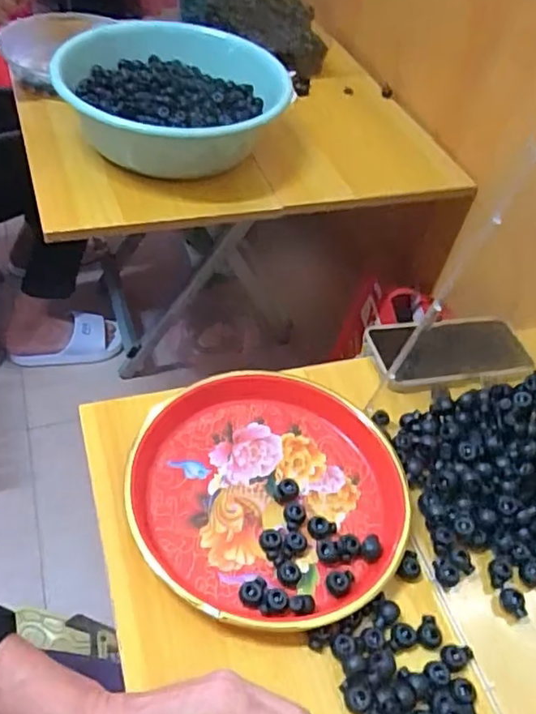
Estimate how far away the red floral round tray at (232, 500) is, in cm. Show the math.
Opposite edges: (125, 506), (411, 506)
Real size ~ 23.9 cm
Size in pixels = 411 - 125 = 286 px
Focal length ~ 600 px
Distance from the camera = focal length * real size / size in pixels = 600 * 23.9 / 286 = 50.1 cm
